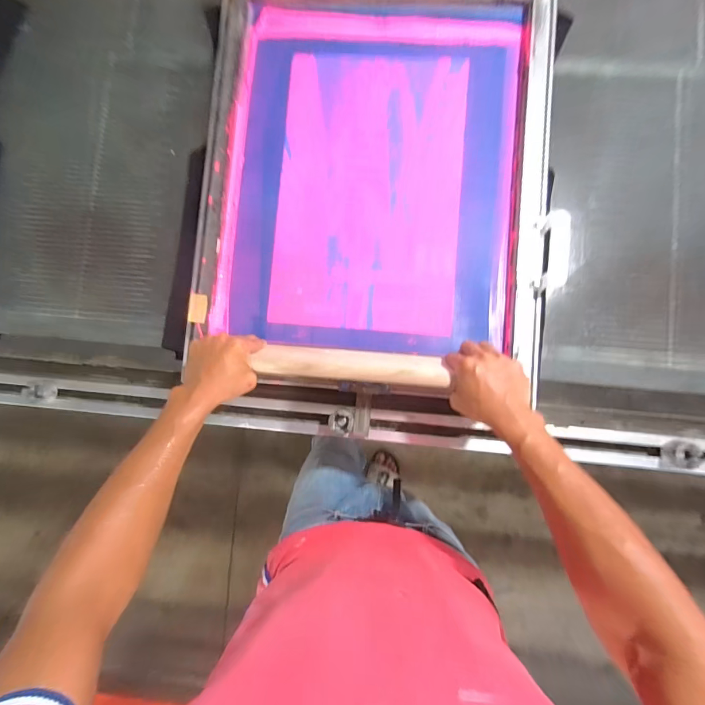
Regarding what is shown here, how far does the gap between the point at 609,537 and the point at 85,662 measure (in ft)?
1.461

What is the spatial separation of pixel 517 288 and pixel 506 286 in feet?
0.069

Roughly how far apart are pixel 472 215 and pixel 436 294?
0.481 feet

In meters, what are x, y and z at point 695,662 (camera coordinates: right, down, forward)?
(0.243, 0.220, 0.280)

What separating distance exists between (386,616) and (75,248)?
76.2cm

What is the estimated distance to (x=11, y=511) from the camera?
139.8 centimetres

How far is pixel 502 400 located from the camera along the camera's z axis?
482mm

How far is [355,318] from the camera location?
0.657 m

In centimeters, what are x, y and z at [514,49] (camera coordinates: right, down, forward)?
(27.3, -51.6, 66.1)

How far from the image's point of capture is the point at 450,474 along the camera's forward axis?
138.3 centimetres

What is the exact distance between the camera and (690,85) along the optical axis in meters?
0.643

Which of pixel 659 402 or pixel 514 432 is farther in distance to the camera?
pixel 659 402

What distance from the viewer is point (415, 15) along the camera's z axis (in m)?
0.668

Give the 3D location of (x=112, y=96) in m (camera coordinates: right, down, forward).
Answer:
(-0.445, -0.473, 0.689)

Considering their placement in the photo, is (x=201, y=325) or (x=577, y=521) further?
(x=201, y=325)

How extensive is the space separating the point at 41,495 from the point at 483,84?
6.338 ft

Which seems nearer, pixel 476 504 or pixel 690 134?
pixel 690 134

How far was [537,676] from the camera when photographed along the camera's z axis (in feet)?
4.260

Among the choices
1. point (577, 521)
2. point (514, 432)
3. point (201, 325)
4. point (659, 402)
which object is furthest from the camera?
point (659, 402)

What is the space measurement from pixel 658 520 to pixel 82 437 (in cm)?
212.6

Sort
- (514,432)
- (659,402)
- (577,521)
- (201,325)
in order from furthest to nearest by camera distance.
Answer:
(659,402) > (201,325) > (514,432) > (577,521)

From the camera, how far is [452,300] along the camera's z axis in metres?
0.649

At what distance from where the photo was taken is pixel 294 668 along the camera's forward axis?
0.764 ft
